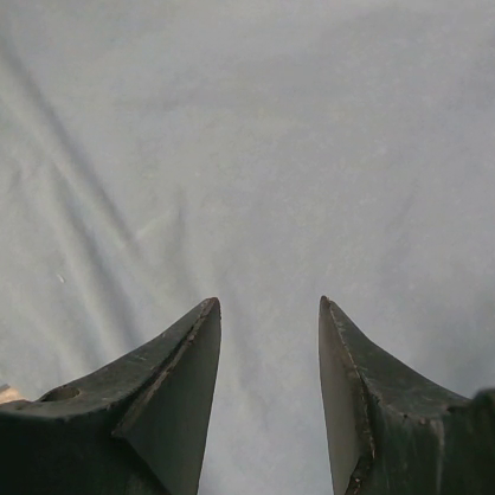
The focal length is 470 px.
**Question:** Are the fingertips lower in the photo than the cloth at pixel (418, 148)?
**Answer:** yes

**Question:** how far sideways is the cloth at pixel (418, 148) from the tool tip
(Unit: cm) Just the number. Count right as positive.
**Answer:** 8.4

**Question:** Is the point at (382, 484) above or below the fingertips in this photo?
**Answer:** below

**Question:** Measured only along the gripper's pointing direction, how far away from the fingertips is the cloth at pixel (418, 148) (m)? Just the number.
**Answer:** 0.145

